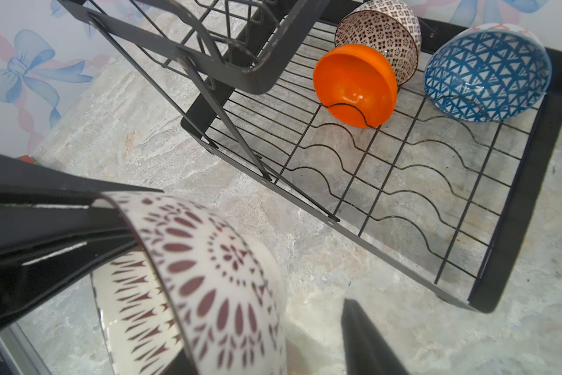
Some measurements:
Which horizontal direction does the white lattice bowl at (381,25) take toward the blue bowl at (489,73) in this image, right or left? right
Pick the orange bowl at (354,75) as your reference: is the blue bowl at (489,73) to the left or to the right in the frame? right
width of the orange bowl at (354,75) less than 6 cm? Nope
